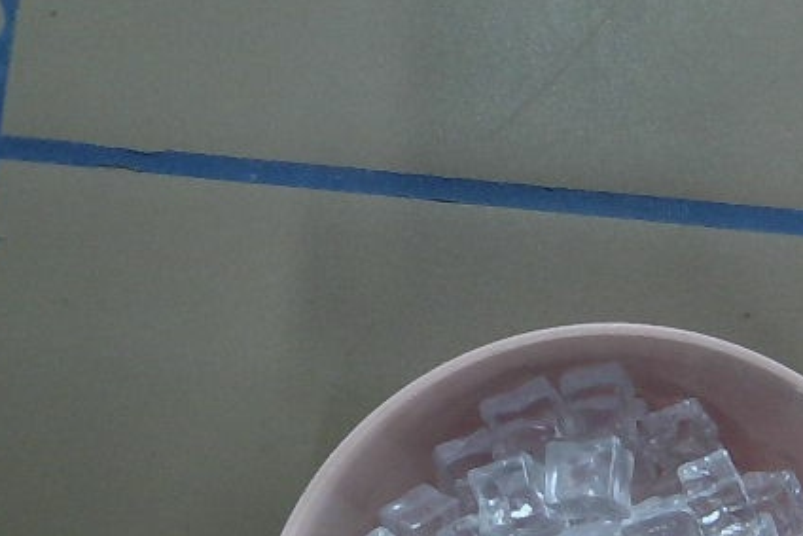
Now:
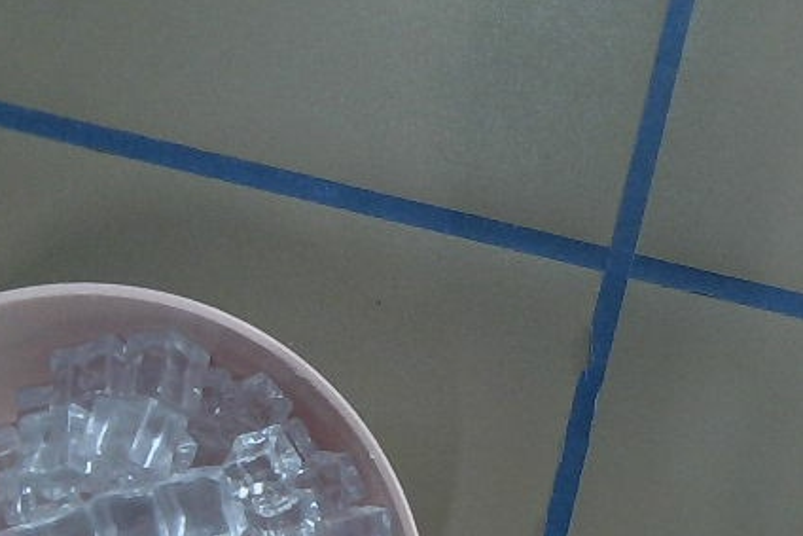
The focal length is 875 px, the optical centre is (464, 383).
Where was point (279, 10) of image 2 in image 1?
[605, 37]
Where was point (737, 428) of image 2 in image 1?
out of view
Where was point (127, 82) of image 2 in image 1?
[464, 130]
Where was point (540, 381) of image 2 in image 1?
out of view
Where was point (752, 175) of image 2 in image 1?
out of view
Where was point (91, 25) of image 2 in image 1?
[421, 80]
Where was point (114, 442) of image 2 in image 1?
[571, 486]
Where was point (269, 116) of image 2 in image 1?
[610, 143]
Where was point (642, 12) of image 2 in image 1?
out of view
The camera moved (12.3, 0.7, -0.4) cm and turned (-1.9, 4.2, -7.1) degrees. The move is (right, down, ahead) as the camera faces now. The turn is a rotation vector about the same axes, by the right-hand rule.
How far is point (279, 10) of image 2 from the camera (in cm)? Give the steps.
Same point in image 1: (605, 37)
Lens distortion: small
Corrected for the turn = (605, 37) rotated by (1.9, -4.2, 7.1) degrees = (585, 23)
Shift in x = 585 - 279 = 306 px
Pixels from centre = 585 - 464 = 121 px
Depth = (focal length * move right - pixels from centre * move ahead) / shift = (875 * 12.3 - 121 * (-0.4)) / 306 = (10762.5 - (-48.4)) / 306 = 10810.9 / 306 = 35.3 cm
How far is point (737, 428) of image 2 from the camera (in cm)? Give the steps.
Same point in image 1: out of view, so can't triangulate
Estimated depth ≈ 35.2 cm
